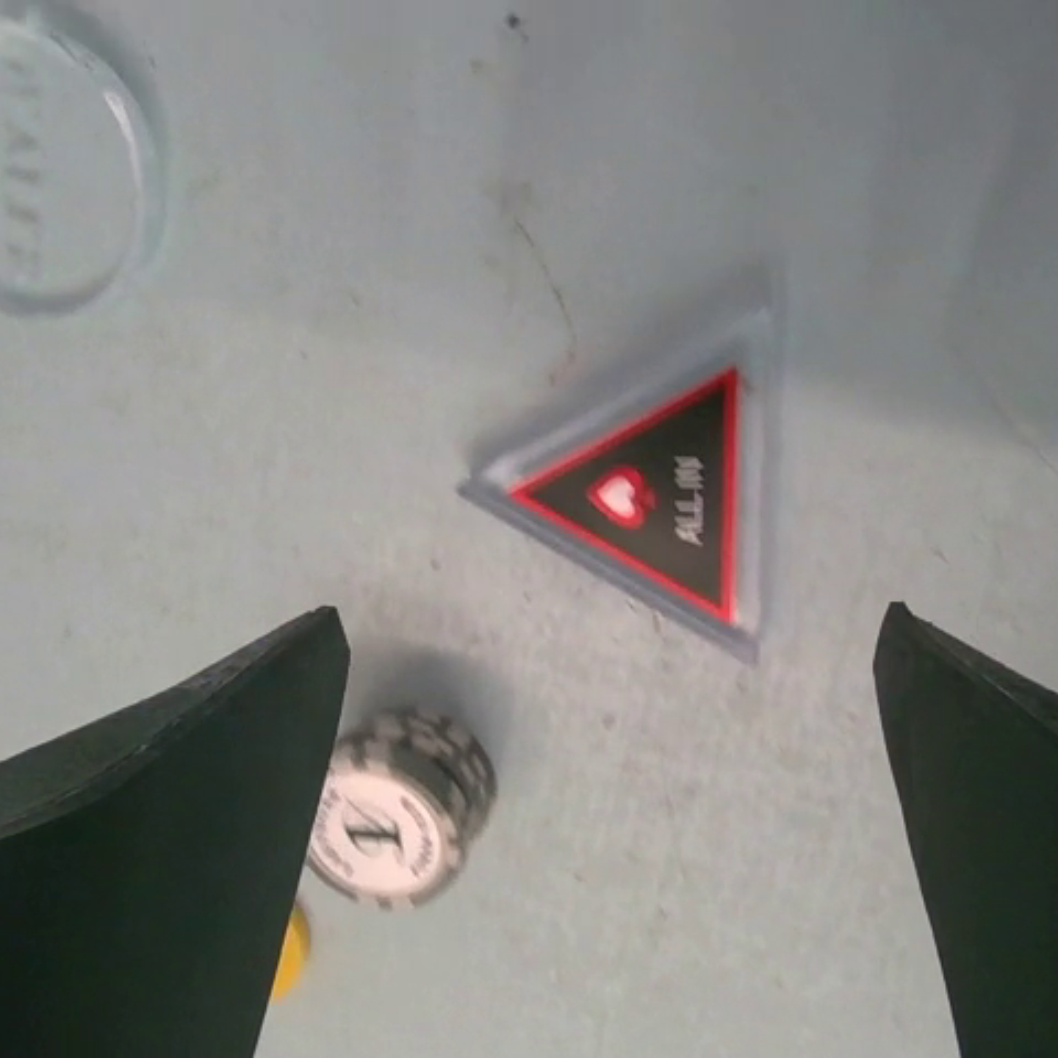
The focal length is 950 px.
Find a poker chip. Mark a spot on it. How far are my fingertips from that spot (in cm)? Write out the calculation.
Where the fingertips would meet: pixel (605, 637), depth ≈ 14.9 cm
Poker chip: pixel (411, 787), depth ≈ 20.3 cm
Ahead = object depth − fingertip depth = 20.3 − 14.9 = 5.4 cm
Right of the fingertips ≈ -4.2 cm
Down from the fingertips ≈ 3.8 cm
Distance = √(ahead² + right² + down²) = √(5.4² + (-4.2)² + 3.8²) = 7.8 cm
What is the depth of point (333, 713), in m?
0.15
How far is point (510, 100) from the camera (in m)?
0.18
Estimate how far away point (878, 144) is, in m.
0.17
